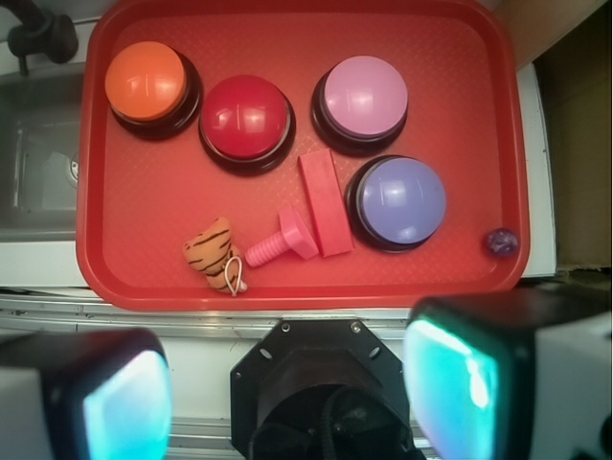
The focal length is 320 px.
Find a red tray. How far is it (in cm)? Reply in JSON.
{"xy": [288, 295], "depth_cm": 28.4}
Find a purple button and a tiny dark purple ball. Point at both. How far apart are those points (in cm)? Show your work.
Purple button: at (401, 199), depth ≈ 26.1 cm
Tiny dark purple ball: at (500, 241), depth ≈ 27.4 cm
Offset in the image plane ≈ 10.2 cm
Depth offset = 27.4 - 26.1 = 1.3 cm
Total distance = sqrt(offset in the image plane^2 + depth offset^2) = sqrt(10.2^2 + 1.3^2) = 10.3 cm
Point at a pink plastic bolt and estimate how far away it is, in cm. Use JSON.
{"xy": [283, 240], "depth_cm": 28.2}
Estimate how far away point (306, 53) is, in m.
0.300
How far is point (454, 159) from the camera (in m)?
0.298
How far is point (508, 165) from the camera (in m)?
0.291
